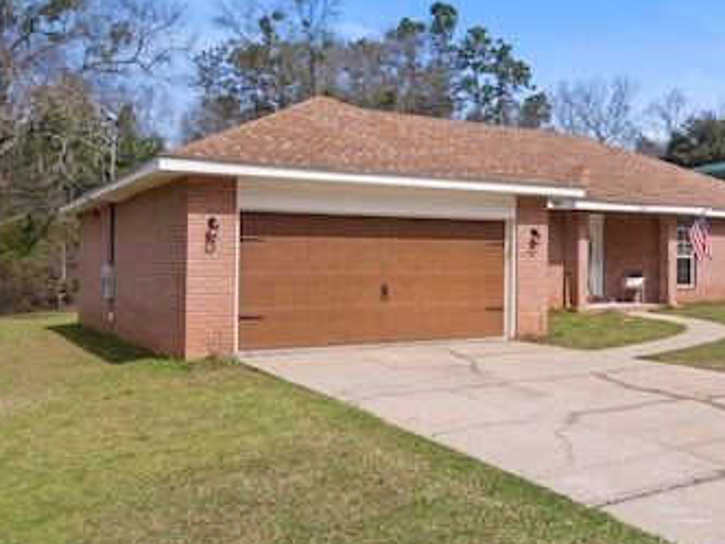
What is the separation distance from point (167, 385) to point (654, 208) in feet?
40.8

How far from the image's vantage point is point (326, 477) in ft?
17.7

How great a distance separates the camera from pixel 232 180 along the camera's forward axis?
10.7m

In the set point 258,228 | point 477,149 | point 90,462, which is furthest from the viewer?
point 477,149

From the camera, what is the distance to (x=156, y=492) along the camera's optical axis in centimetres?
528

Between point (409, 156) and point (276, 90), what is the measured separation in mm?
28744

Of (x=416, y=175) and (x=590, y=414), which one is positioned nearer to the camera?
(x=590, y=414)

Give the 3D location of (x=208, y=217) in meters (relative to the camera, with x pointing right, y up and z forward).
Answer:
(-2.04, 0.76, 10.56)

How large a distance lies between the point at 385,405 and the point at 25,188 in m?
24.0

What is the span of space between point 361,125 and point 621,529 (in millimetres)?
10420

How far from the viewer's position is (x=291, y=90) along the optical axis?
1542 inches

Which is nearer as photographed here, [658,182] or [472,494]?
[472,494]

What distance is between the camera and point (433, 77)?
39.8 m

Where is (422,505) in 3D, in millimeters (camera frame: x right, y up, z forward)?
(382, -1433, 4702)

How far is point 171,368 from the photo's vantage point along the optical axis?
1039cm

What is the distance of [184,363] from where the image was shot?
10495 millimetres

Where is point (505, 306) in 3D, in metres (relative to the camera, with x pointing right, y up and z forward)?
(2.49, -0.60, 12.89)

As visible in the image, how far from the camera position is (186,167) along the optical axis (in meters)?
10.1

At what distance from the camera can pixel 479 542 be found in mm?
4074

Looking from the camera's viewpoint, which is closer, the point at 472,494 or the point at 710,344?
the point at 472,494

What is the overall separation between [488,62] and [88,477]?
39777 mm

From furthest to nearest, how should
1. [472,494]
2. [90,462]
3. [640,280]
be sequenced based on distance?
[640,280]
[90,462]
[472,494]

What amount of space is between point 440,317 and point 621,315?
5600mm
